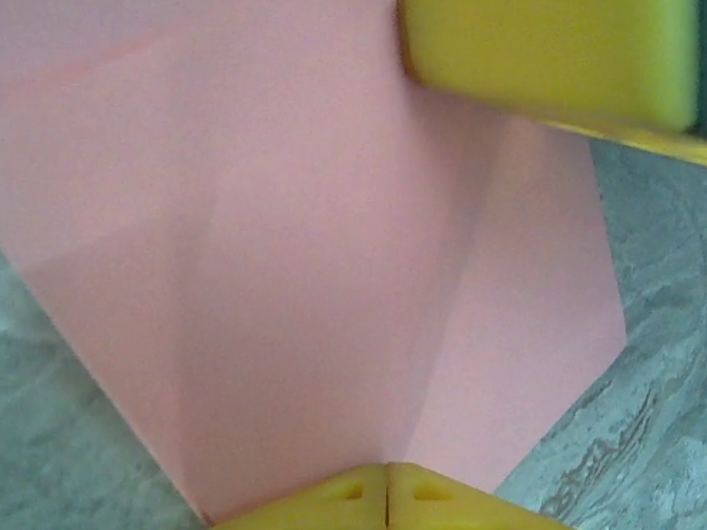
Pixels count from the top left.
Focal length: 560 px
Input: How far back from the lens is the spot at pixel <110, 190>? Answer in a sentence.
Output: The depth of the spot at pixel <110, 190> is 6.4 cm.
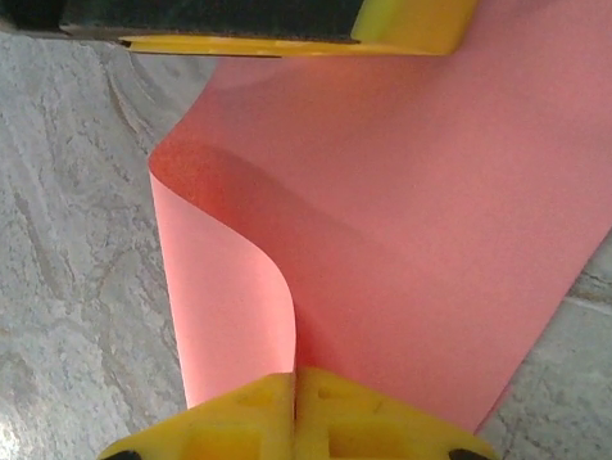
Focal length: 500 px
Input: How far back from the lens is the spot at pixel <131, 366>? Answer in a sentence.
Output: The depth of the spot at pixel <131, 366> is 14.3 cm.
